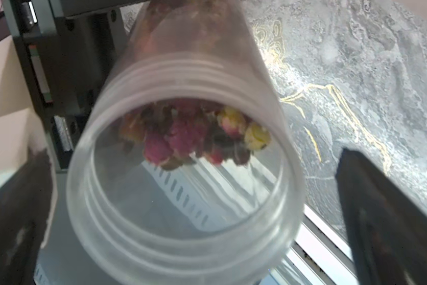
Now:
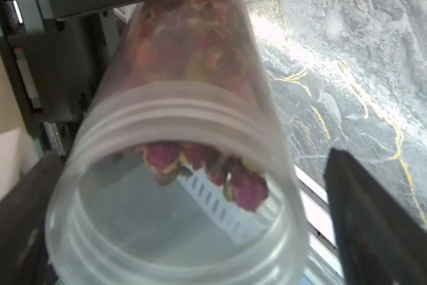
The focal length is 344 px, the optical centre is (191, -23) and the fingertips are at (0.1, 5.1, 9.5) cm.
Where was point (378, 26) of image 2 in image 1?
[370, 55]
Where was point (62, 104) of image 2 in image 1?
[71, 99]
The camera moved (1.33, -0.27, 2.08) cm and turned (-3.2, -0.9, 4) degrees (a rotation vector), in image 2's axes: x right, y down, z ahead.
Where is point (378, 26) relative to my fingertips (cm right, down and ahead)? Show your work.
Same point in image 1: (370, 55)
Lens distortion: small
With the camera's turn undone = (370, 55) rotated by (3.2, 0.9, -4) degrees = (379, 23)
Shift in y = 23 − 26 = -3 px, too small to triangulate
Depth by eye ≈ 29.0 cm
Right of the camera ≈ 15.7 cm
Down from the camera ≈ 3.9 cm
From the fingertips = (right, down, depth) − fingertips = (15.7, 3.9, 29.0) − (0.1, 5.1, 9.5) = (15.6, -1.2, 19.5) cm
Is that point where the fingertips would close? no
